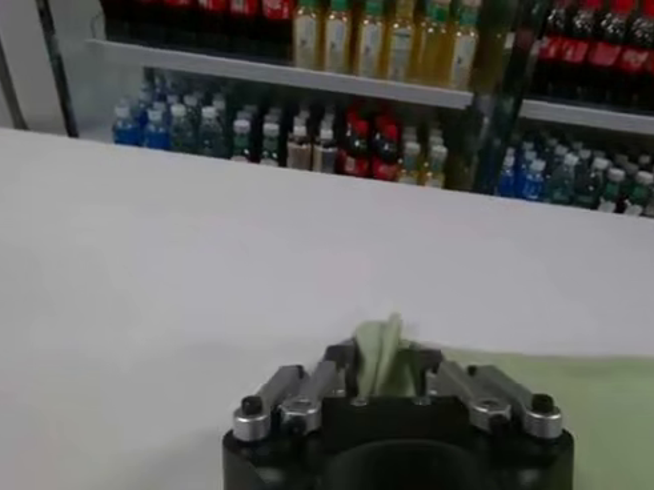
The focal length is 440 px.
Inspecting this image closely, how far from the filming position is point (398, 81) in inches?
39.38

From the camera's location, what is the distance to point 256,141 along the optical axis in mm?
1124

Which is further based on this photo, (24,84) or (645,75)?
(24,84)

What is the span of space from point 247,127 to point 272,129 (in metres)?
0.061

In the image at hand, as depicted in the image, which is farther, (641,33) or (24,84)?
(24,84)

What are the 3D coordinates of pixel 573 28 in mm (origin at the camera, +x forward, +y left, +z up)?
(903, -532, 467)

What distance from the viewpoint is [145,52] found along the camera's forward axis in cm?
101.3

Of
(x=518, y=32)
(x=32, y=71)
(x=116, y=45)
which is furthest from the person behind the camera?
(x=32, y=71)

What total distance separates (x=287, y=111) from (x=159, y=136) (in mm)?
322

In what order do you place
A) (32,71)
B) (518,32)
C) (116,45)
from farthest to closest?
1. (32,71)
2. (116,45)
3. (518,32)

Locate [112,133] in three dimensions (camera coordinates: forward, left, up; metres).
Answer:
(1.147, 0.543, 0.282)

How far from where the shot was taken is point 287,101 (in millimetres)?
1170

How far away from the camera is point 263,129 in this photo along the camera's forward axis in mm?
1114

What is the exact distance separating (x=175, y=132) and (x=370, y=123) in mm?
490

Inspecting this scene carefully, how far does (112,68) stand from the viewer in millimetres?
1135

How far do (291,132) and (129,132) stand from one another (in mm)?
402

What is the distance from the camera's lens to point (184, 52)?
1005 millimetres

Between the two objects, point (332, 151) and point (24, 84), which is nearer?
point (332, 151)

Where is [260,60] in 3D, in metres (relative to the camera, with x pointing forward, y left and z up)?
(1.001, 0.149, 0.417)

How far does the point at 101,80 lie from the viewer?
1113mm

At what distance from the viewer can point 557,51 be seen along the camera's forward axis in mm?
918

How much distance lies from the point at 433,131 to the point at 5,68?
1.642 meters

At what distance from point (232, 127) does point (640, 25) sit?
96.6 cm
